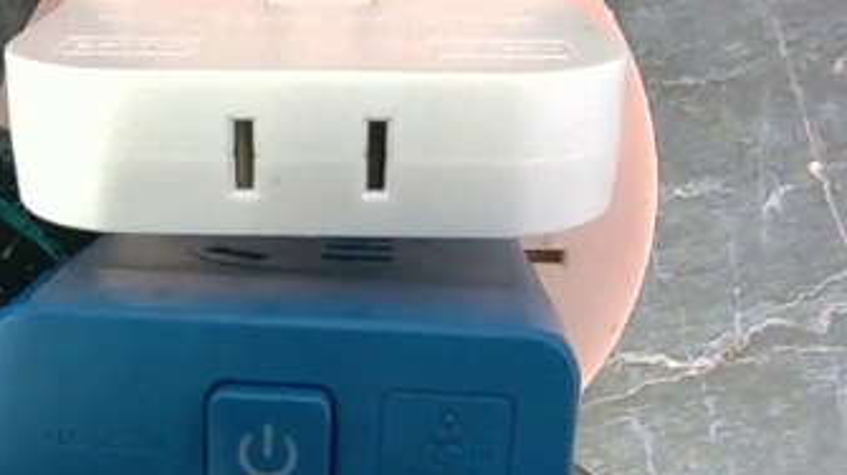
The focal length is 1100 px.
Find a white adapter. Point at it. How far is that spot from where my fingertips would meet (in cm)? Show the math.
Where the fingertips would meet: at (283, 470), depth: about 15.0 cm
White adapter: at (327, 114), depth: about 10.8 cm
Forward = object depth - fingertip depth = 10.8 - 15.0 = -4.2 cm
Right of the fingertips: about 0.5 cm
Down from the fingertips: about -4.0 cm
Straight-line distance = sqrt(forward^2 + right^2 + down^2) = sqrt((-4.2)^2 + 0.5^2 + (-4.0)^2) = 5.8 cm
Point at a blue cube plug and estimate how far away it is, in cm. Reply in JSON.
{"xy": [281, 405], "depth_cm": 10.4}
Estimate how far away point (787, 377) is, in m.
0.199
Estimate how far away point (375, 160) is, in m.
0.110
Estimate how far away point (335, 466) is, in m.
0.107
